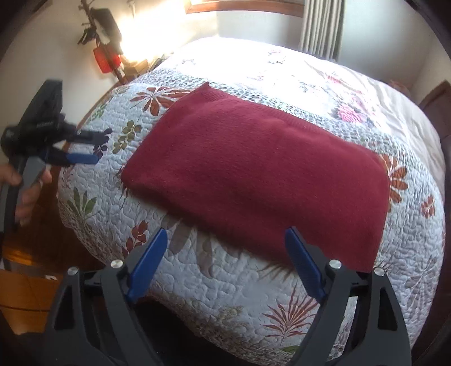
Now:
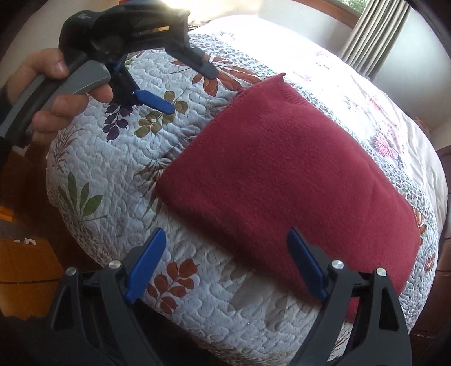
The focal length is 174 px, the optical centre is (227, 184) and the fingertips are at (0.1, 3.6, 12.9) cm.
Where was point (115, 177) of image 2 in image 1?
[102, 183]
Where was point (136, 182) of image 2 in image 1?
[114, 181]
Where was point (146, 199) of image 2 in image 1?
[120, 190]
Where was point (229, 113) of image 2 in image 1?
[160, 123]
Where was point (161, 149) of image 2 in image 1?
[127, 158]
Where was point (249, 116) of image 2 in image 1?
[174, 121]
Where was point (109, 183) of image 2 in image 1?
[99, 188]
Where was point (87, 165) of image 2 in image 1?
[85, 179]
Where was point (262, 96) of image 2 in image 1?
[185, 104]
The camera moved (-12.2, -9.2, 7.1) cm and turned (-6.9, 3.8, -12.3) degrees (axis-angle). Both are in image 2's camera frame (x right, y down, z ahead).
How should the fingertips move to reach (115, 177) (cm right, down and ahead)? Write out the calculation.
Match in image 1: (102, 183)
Lens distortion: too large to triangulate
Estimated depth ~ 22.5 cm
Right of the camera ~ -17.1 cm
Down from the camera ~ -1.0 cm
From the fingertips = (right, down, depth) - fingertips = (-17.1, -1.0, 22.5) - (0.1, 3.6, 12.9) = (-17.2, -4.6, 9.6) cm
Would the fingertips close on that exact spot? no
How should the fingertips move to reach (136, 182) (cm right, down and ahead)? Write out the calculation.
Match in image 1: (114, 181)
Lens distortion: too large to triangulate
Estimated depth ~ 22.3 cm
Right of the camera ~ -12.8 cm
Down from the camera ~ -0.3 cm
From the fingertips = (right, down, depth) - fingertips = (-12.8, -0.3, 22.3) - (0.1, 3.6, 12.9) = (-12.9, -3.9, 9.4) cm
Would the fingertips close on that exact spot? no
